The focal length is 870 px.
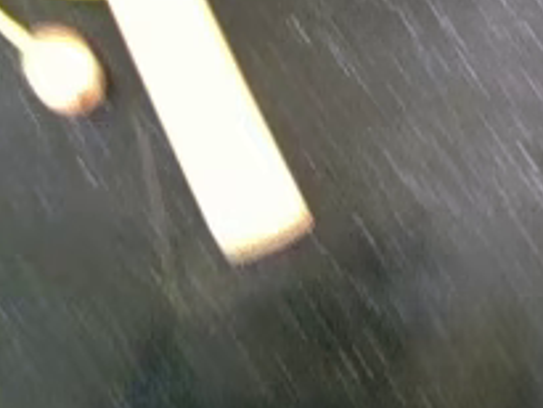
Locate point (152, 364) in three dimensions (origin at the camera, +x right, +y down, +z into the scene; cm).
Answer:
(-1.9, 2.6, 15.1)

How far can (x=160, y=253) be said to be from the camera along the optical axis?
154mm

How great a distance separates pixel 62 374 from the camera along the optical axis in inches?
5.96

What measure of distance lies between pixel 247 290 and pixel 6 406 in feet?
0.138

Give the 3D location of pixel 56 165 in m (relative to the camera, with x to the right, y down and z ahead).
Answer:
(-0.036, -0.007, 0.158)

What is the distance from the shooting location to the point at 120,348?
0.497ft

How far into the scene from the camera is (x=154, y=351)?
0.151 metres

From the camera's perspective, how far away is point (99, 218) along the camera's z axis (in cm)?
15.5

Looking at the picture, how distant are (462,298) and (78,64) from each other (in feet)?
0.253

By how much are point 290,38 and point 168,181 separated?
34 mm

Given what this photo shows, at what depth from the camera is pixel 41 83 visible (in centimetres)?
15.4

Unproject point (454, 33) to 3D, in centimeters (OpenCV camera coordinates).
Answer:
(3.4, -3.2, 15.7)

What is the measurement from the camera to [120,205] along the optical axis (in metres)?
0.155

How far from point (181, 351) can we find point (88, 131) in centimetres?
4.2

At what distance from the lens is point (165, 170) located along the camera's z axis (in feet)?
0.511

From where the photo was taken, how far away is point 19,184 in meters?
0.158
